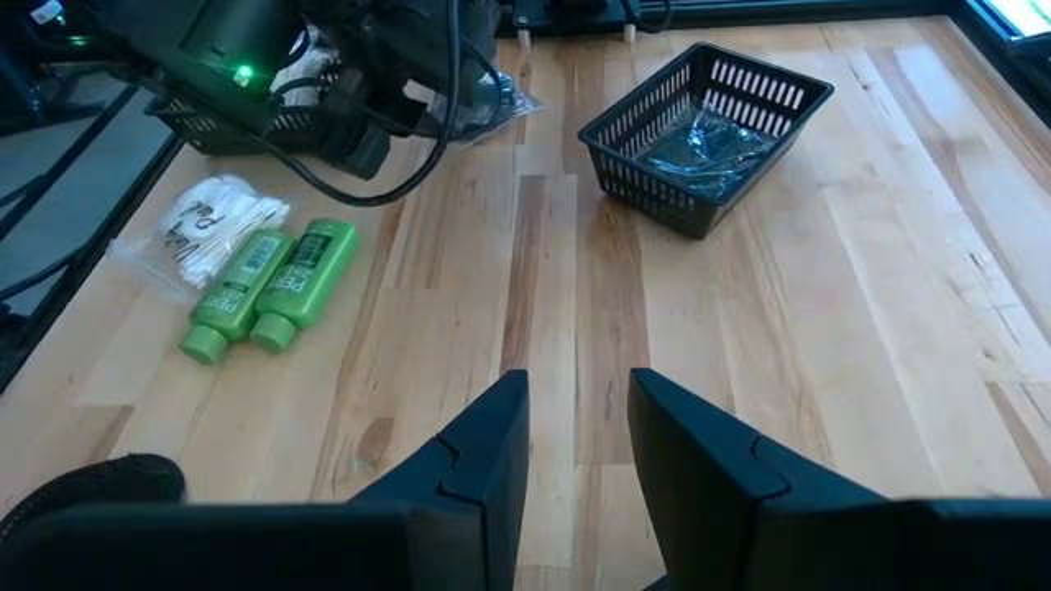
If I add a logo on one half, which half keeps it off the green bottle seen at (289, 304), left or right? right
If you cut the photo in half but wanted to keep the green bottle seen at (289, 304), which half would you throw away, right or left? right
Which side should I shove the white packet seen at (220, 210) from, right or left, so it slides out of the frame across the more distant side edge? left
